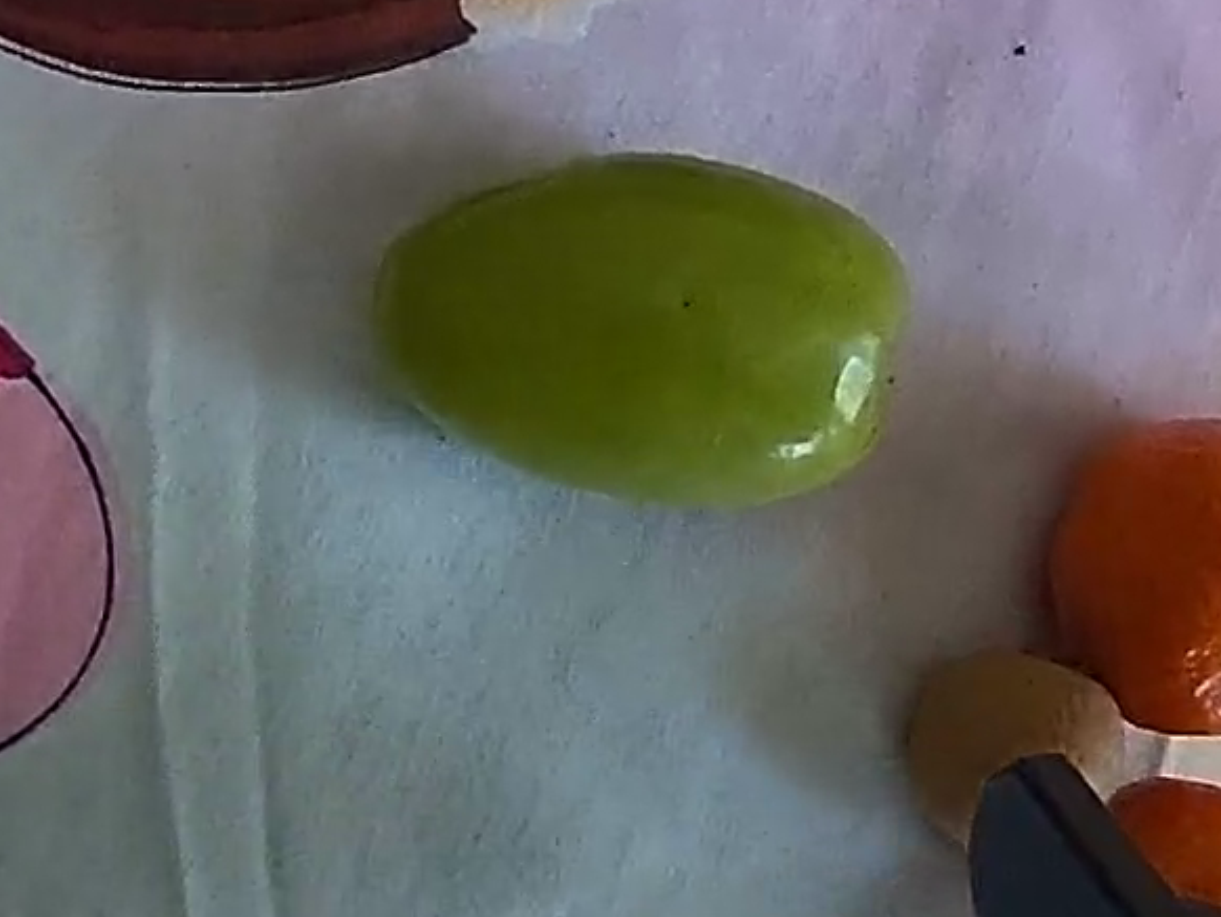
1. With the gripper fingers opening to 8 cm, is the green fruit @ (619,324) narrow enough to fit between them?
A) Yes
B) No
A
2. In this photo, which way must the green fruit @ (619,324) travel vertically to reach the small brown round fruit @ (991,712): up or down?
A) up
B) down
B
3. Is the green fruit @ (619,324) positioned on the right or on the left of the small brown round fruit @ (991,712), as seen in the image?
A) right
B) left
B
